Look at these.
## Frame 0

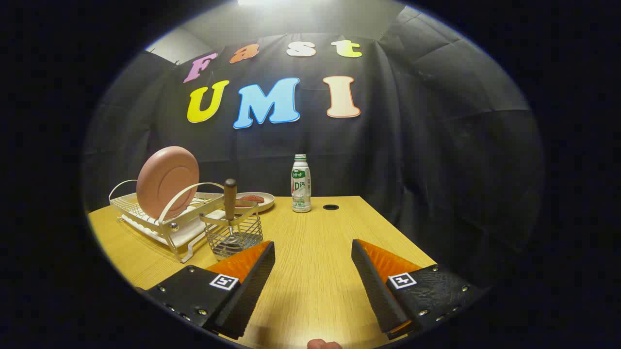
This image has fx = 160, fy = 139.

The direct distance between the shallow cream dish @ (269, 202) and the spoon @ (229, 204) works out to 34 centimetres.
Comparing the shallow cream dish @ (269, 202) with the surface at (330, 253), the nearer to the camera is the surface at (330, 253).
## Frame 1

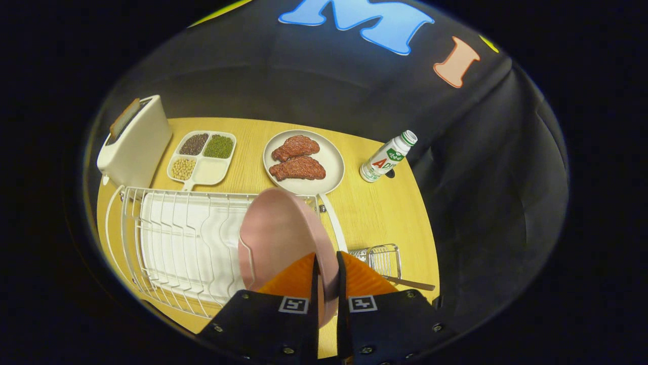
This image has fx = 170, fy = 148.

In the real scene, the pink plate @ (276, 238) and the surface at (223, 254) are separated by 13 centimetres, point to point.
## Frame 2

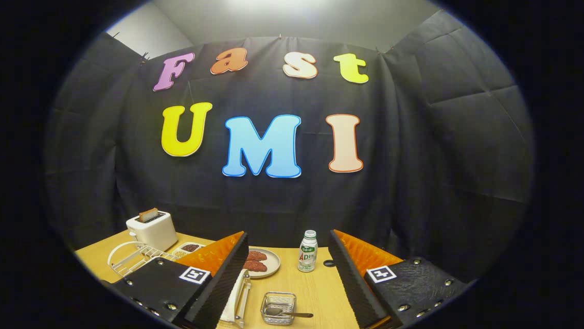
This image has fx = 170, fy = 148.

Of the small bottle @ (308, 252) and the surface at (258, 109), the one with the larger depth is the surface at (258, 109).
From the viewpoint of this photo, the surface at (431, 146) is 55 centimetres away.
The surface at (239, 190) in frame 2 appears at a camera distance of 70 centimetres.
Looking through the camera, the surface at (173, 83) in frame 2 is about 70 centimetres away.
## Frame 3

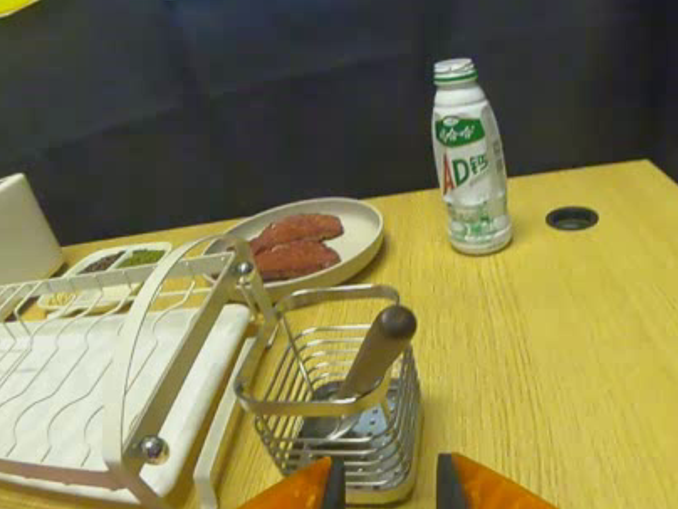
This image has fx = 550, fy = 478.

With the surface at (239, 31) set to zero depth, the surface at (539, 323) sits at -28 centimetres.
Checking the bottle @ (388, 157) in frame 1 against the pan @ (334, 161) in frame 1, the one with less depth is the bottle.
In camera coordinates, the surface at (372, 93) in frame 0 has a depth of 67 centimetres.
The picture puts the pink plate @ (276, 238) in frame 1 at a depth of 21 centimetres.
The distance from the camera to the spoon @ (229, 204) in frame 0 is 16 centimetres.
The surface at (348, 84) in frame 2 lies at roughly 75 centimetres from the camera.
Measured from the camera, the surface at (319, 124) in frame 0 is 68 centimetres away.
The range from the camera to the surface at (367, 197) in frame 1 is 44 centimetres.
